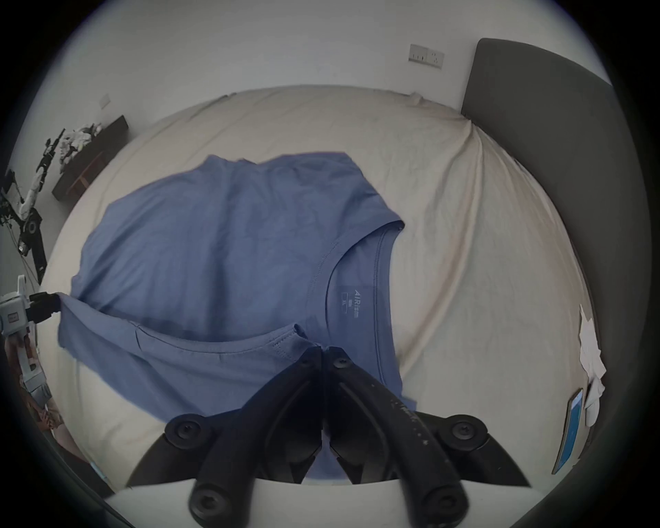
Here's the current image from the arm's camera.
Q1. From the camera's viewpoint, is the surface at <301, 201> closer in than the surface at <230, 394>? (Y/N)
A1. N

Q2. Need the closer of the surface at <291, 198> and the surface at <226, 384> to the camera.
A2. the surface at <226, 384>

Q3. Calculate the distance from the surface at <230, 394> to the surface at <291, 198>. (Unit: centimeters)
A3. 22.8 cm

Q4. Checking: how far is the surface at <234, 329> from my camera right now in centimeters?
A4. 16.3 cm

